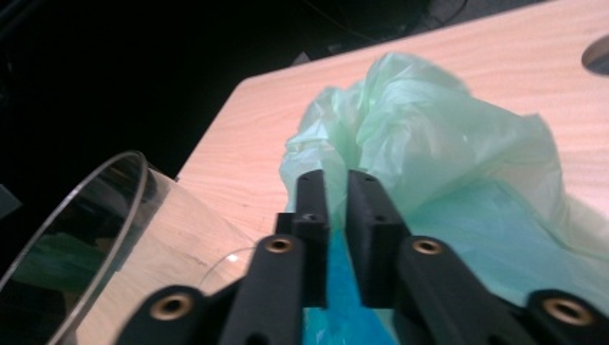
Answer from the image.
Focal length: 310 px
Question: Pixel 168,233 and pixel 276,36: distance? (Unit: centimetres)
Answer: Around 142.7 centimetres.

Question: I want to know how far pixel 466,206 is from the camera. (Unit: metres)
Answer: The camera is 0.155 metres from pixel 466,206.

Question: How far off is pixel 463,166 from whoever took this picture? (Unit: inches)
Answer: 5.5 inches or so.

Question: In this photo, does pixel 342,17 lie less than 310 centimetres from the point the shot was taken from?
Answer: yes

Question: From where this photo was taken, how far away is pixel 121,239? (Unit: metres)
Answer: 0.155 metres or so.

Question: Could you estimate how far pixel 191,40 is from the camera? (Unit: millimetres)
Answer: The depth is 1140 millimetres.

